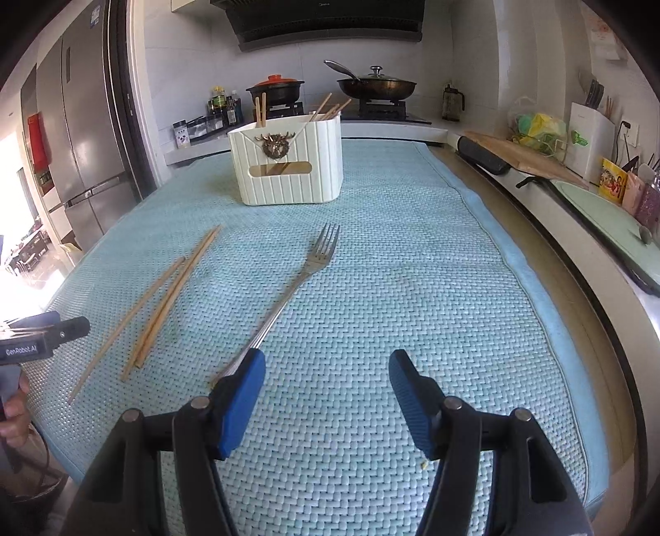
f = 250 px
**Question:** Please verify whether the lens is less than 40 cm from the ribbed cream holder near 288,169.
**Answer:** yes

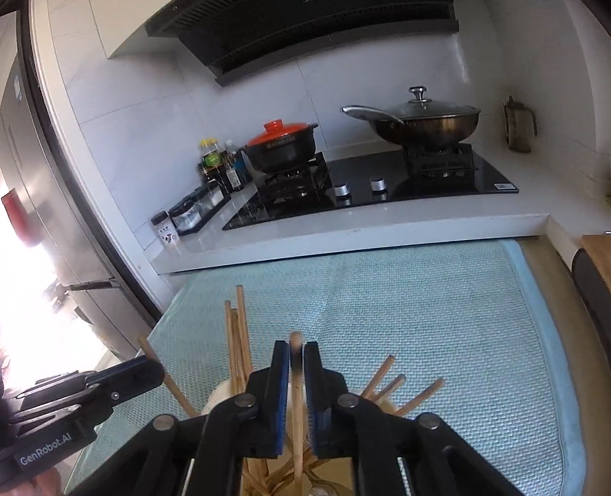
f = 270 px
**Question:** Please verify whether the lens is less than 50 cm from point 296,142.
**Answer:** no

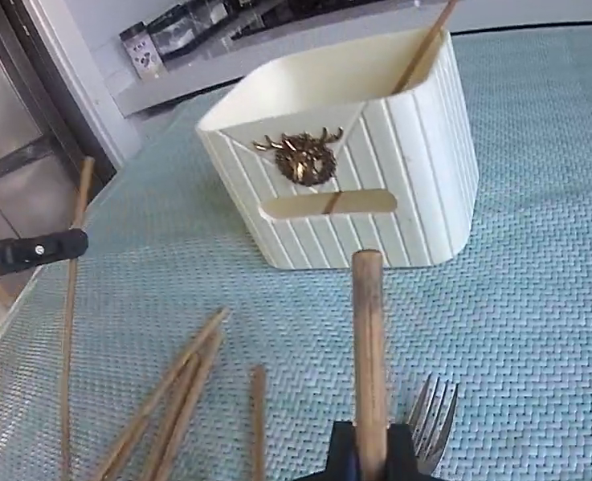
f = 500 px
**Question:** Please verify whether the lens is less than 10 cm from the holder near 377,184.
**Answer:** no

